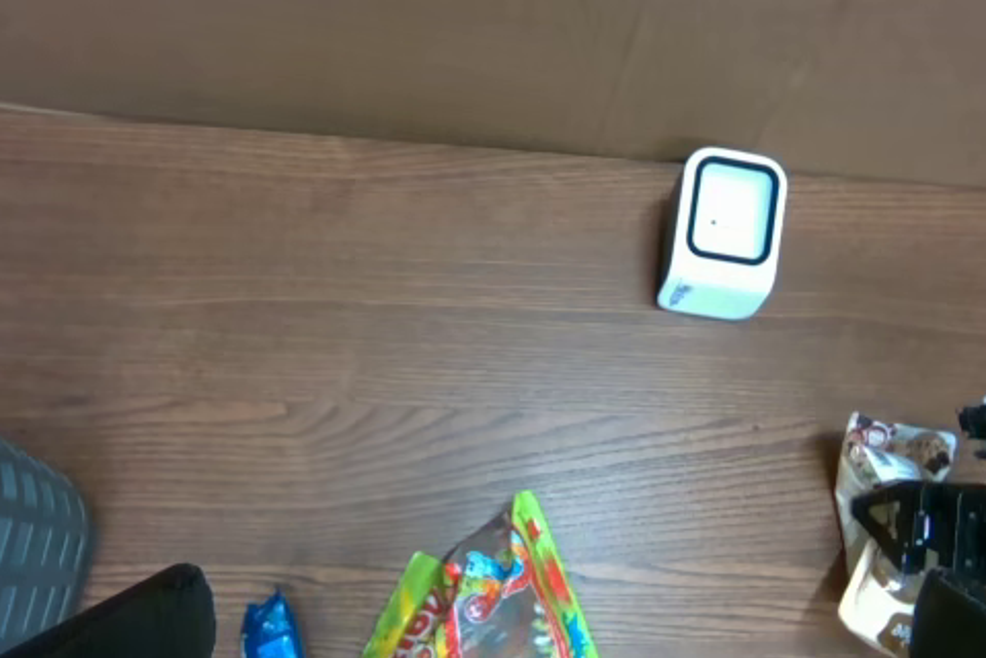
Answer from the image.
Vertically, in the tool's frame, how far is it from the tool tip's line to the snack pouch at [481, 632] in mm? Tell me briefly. Approximately 282 mm down.
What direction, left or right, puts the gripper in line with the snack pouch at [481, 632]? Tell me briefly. Looks like left.
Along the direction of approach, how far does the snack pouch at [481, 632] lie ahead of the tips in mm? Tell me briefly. Something like 251 mm.
